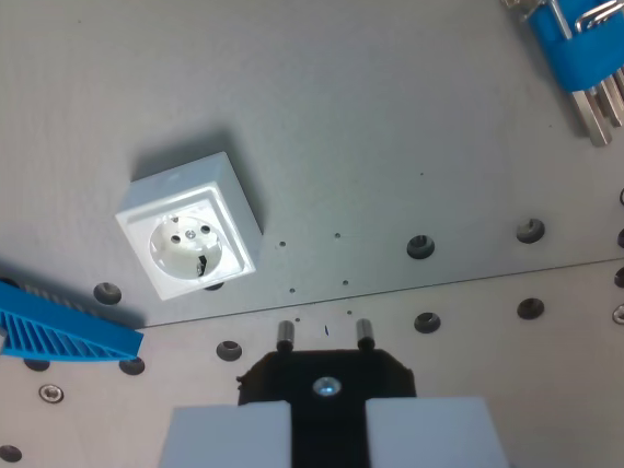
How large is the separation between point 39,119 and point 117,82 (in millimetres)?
54

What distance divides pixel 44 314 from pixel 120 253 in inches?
2.49

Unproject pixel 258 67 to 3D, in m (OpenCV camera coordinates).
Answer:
(-0.030, -0.096, 0.374)

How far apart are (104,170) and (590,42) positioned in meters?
0.29

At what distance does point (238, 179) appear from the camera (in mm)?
407

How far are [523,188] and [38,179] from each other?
11.94 inches

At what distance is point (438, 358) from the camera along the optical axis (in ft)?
1.56

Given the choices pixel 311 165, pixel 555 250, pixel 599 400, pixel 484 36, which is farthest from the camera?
pixel 599 400

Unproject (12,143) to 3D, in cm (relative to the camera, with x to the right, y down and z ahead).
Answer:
(-18.0, -5.4, 39.5)

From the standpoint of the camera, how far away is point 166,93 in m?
0.38

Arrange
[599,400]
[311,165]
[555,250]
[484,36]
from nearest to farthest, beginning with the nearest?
[484,36] < [311,165] < [555,250] < [599,400]

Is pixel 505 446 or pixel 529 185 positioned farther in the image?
pixel 505 446

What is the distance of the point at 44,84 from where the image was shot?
0.38 m

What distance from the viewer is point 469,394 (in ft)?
1.62

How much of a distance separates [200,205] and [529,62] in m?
0.20

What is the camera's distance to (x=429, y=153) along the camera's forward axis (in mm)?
401

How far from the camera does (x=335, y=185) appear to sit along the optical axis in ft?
1.34

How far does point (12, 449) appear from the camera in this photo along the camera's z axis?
519mm

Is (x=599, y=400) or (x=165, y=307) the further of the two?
(x=599, y=400)

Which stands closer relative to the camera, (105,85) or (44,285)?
(105,85)

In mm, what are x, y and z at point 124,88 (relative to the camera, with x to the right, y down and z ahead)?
(-109, -85, 379)

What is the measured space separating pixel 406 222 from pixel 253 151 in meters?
0.11

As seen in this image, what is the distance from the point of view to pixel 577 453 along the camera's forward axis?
0.53m
